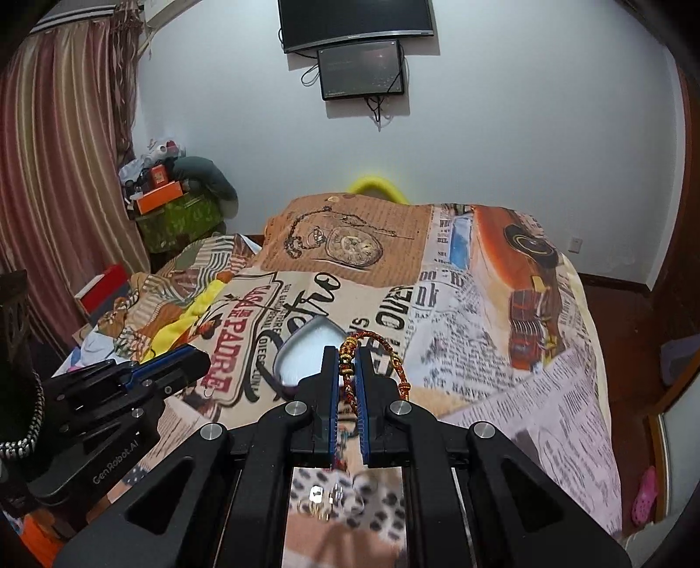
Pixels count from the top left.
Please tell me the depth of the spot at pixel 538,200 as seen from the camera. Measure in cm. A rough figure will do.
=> approx. 110 centimetres
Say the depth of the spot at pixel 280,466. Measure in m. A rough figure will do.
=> approx. 0.06 metres
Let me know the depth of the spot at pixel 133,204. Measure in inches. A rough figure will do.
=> approx. 49 inches
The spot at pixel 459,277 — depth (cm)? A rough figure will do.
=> approx. 47 centimetres
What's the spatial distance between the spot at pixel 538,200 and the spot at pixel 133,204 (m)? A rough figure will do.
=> approx. 2.34 metres
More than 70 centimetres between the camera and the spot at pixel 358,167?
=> yes
